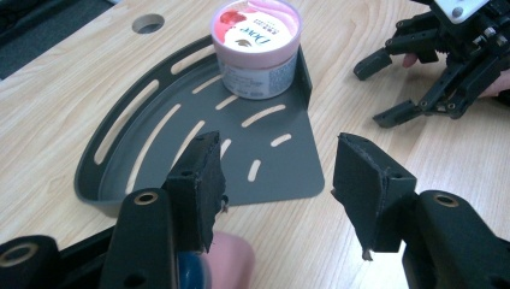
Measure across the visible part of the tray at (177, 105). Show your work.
Physical span ~ 21.9 cm
Opposite edges: (95, 132), (307, 113)
Span in pixels = sqrt((307 - 95)**2 + (132 - 113)**2) = 213 px
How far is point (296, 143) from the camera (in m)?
0.28
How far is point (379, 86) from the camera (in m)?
0.32
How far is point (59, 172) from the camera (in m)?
0.27
